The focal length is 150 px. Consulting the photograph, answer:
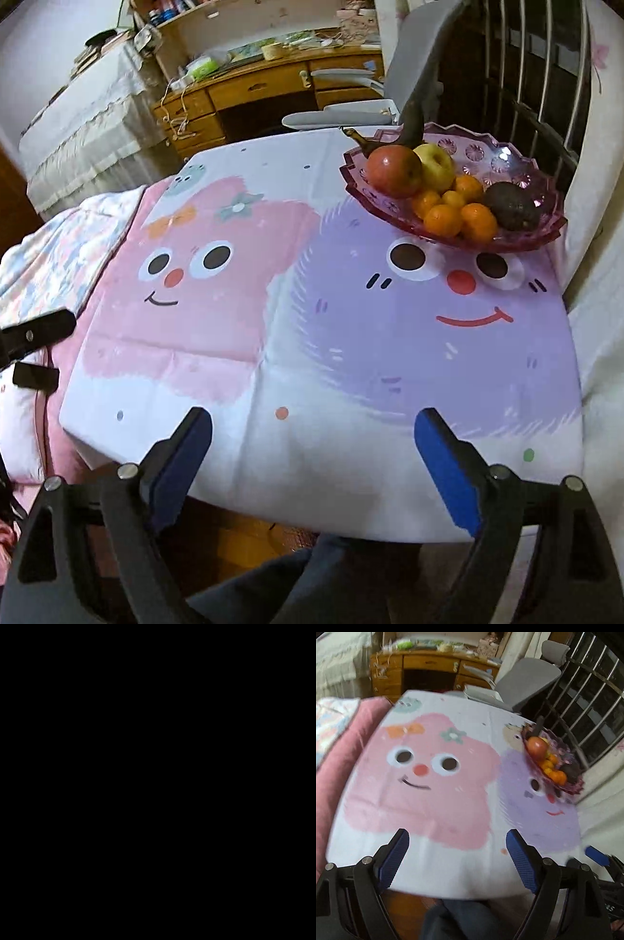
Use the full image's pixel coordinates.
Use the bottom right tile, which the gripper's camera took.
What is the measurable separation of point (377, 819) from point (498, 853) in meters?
0.249

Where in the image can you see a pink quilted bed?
[326,779]

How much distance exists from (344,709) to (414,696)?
18.36 inches

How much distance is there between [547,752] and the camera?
15.80 inches

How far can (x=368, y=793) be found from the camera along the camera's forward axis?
25.3 cm

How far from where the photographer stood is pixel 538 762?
0.393m

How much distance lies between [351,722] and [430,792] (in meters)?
0.600

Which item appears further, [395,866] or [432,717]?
[432,717]

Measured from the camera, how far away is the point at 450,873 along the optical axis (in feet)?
0.751

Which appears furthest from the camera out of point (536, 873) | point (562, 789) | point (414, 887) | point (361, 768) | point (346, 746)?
point (346, 746)

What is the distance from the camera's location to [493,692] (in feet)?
2.937

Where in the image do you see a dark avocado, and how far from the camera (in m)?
(572,770), 0.373 m

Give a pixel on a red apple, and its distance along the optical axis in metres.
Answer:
[536,747], 0.357 metres

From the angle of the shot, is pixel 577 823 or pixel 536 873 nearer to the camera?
pixel 536 873

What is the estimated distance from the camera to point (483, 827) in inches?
11.42

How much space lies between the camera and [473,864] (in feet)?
0.815

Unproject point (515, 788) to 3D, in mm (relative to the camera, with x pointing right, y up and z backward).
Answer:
(116, -5, -363)

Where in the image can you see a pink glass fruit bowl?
[573,786]

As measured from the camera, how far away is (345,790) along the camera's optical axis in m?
0.238

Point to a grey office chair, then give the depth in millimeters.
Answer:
(528,677), 605 millimeters

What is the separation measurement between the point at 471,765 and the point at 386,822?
0.234 metres

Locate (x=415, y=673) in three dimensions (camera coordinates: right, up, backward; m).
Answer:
(-0.554, 1.252, -1.162)
